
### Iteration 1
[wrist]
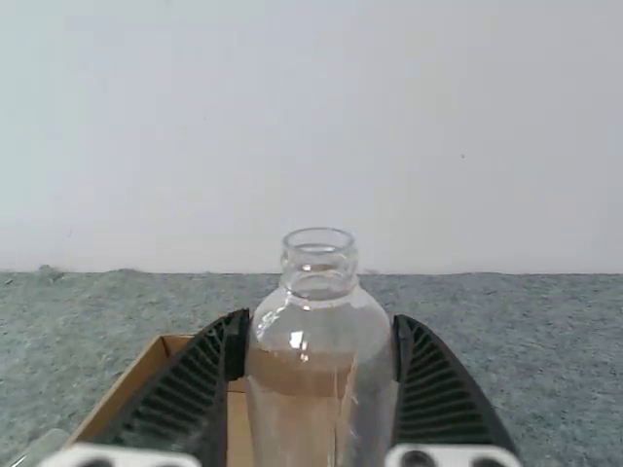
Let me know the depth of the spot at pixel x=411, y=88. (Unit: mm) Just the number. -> 422
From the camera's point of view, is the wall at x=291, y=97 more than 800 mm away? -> no
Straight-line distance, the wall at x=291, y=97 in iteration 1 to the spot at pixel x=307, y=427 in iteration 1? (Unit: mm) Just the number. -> 378
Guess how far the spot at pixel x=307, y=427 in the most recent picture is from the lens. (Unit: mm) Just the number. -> 115

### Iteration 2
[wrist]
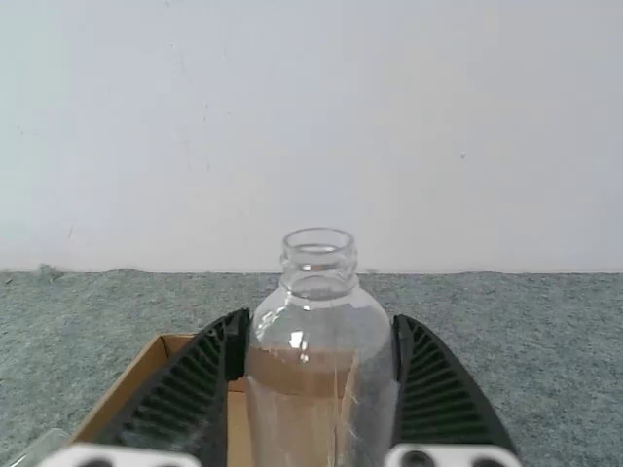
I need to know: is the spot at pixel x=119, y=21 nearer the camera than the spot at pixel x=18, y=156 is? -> yes
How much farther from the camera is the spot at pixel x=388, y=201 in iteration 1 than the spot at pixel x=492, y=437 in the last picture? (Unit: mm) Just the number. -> 397

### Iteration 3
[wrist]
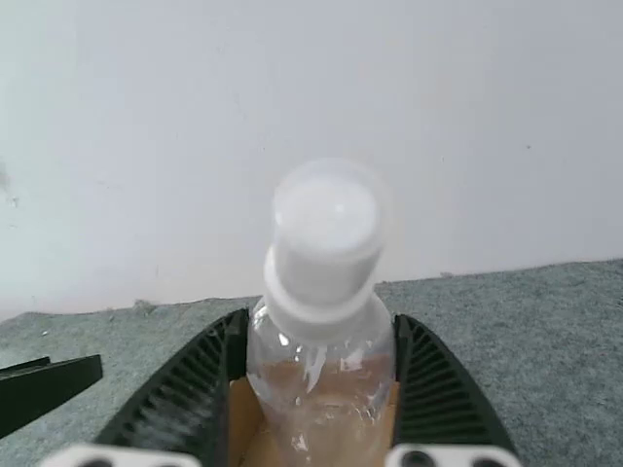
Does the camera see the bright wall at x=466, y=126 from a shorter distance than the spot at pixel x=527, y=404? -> no

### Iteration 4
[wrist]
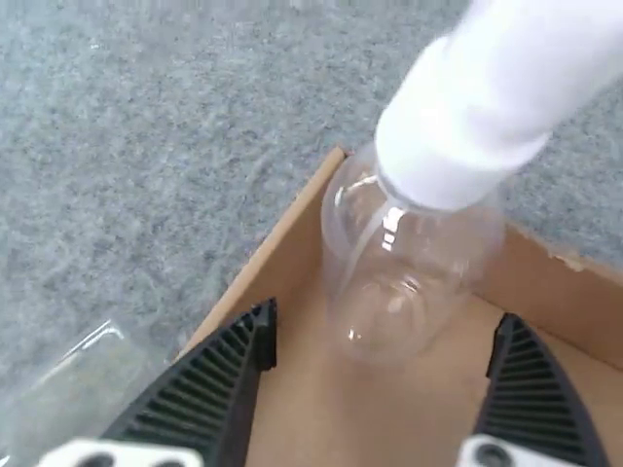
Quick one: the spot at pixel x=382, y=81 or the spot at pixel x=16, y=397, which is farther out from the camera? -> spot at pixel x=382, y=81
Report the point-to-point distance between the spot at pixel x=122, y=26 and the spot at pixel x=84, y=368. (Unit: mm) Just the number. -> 200
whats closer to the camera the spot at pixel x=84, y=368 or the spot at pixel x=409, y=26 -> spot at pixel x=84, y=368
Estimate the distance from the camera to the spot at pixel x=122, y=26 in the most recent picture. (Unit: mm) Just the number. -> 262

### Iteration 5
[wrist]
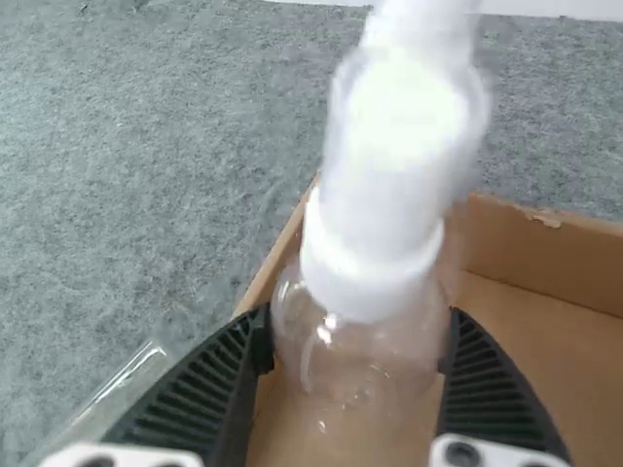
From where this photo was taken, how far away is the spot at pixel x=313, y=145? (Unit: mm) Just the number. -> 260
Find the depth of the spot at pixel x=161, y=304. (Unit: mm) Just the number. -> 216
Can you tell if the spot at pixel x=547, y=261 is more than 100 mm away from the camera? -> yes
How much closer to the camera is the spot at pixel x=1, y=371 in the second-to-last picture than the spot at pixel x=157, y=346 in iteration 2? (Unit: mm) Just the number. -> 158
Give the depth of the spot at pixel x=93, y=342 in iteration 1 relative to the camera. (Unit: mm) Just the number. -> 424
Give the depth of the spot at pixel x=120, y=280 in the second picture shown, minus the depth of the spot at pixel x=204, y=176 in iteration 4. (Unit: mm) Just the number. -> 325
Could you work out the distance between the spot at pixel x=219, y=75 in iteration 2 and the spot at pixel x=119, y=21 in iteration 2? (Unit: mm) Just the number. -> 109
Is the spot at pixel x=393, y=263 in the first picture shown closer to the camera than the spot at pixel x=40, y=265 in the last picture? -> no
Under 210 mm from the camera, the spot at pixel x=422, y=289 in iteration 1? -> no
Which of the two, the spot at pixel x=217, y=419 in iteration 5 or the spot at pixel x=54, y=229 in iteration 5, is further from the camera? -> spot at pixel x=54, y=229 in iteration 5
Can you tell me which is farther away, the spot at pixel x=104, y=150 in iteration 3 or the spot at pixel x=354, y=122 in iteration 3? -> spot at pixel x=104, y=150 in iteration 3
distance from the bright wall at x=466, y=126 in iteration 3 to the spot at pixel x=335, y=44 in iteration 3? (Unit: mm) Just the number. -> 152
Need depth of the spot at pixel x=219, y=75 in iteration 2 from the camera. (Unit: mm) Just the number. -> 444
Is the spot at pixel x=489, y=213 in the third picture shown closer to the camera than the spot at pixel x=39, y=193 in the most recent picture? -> no
